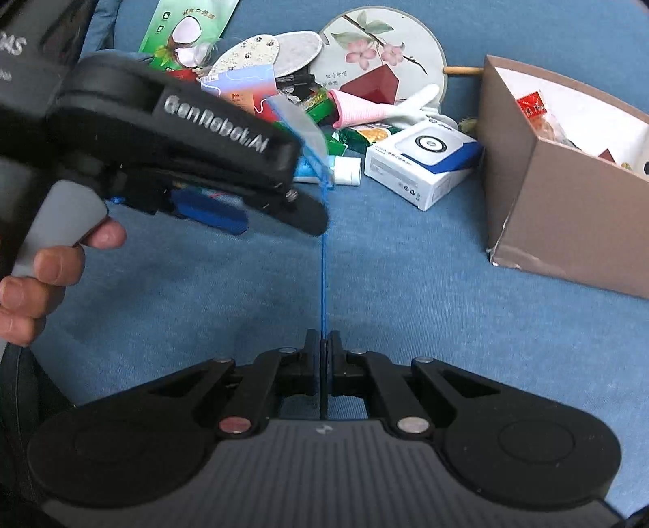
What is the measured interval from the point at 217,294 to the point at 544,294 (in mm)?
237

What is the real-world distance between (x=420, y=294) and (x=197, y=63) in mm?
453

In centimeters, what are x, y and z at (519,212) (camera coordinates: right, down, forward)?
(12.1, -3.7, 16.2)

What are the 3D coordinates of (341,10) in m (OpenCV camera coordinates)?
(0.018, -0.357, 0.300)

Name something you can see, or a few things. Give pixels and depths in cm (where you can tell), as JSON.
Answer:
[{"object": "round fan", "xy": [377, 44], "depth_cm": 31.2}, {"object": "small blue-rimmed net scoop", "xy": [308, 134]}, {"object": "dark red block", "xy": [373, 85], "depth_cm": 30.7}]

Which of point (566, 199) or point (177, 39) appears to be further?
point (177, 39)

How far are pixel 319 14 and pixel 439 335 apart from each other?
0.428m

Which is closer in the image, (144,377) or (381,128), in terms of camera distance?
(144,377)

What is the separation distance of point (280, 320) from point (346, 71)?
0.360 meters

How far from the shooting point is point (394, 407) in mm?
63

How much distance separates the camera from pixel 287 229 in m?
0.240

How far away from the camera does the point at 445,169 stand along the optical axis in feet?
0.773

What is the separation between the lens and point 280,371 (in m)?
0.087

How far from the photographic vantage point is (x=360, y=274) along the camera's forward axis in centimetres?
20.7

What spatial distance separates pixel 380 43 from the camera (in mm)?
309

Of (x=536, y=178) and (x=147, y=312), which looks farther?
(x=147, y=312)

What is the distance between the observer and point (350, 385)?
8.9cm

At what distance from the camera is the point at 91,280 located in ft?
0.714
